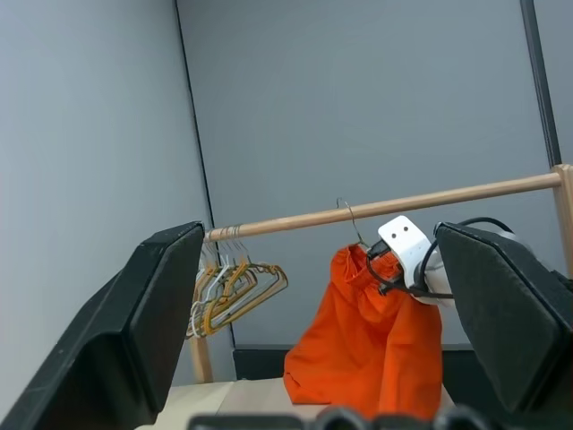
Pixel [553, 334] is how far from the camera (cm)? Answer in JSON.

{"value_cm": 6.1}

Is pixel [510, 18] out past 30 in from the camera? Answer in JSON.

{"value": true}

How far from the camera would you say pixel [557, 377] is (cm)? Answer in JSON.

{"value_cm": 6.2}

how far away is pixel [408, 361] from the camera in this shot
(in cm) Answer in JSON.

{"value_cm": 42.6}

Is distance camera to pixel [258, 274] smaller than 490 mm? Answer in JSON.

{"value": false}

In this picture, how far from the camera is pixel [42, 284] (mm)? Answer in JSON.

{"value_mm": 730}

